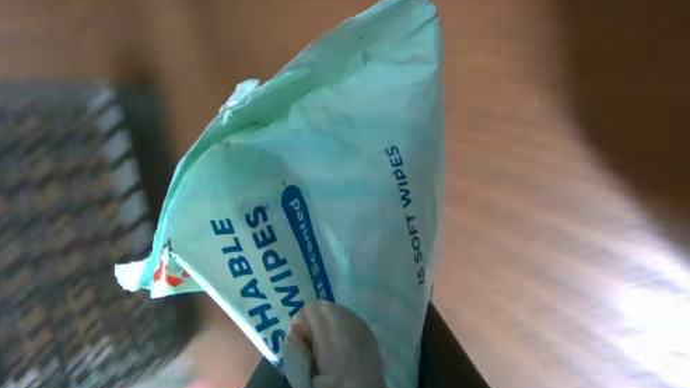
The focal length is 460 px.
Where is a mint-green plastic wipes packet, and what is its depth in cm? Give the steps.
Pixel: (297, 226)
Edges: (261, 350), (436, 14)
Apparent size = sqrt((436 - 261)**2 + (350 - 14)**2) = 379 px
Physical size ~ 6.3 cm
Depth = focal length * physical size / apparent size = 460 * 6.3 / 379 = 7.6 cm
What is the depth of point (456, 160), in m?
0.163
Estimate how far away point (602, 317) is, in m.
0.133
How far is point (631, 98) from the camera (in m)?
0.111
